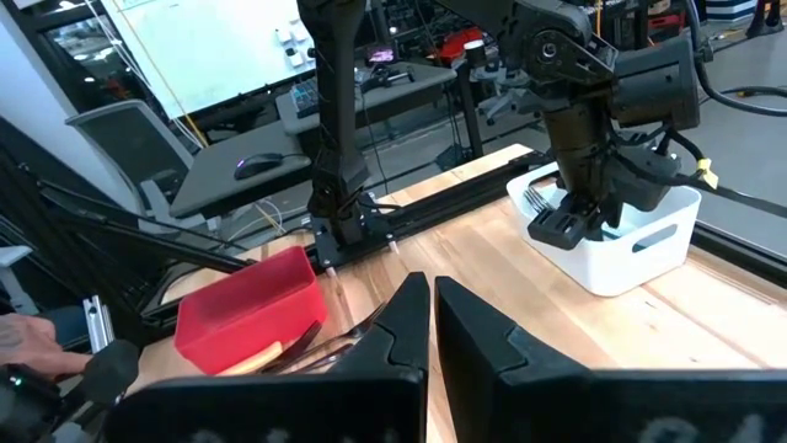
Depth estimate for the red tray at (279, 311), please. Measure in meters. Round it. 0.50 m.
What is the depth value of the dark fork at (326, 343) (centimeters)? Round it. 50 cm.
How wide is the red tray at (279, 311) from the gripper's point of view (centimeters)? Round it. 18 cm.
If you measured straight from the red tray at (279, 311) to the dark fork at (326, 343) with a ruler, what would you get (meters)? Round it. 0.07 m.
